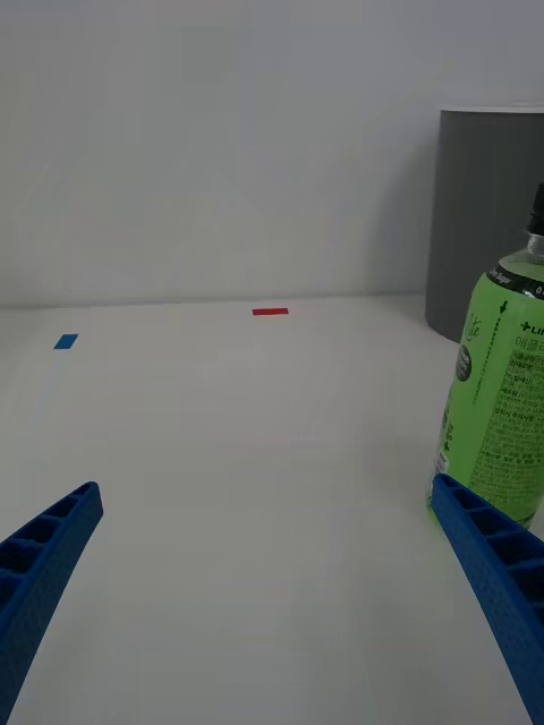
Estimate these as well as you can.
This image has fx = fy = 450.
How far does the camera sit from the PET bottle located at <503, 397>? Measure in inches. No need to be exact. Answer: About 8 in.
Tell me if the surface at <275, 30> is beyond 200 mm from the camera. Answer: Yes.
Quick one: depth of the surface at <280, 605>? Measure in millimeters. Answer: About 231 mm.
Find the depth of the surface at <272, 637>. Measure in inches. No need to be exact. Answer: About 8 in.
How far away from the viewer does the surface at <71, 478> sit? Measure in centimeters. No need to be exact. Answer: About 32 cm.
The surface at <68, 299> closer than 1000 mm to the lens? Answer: Yes.
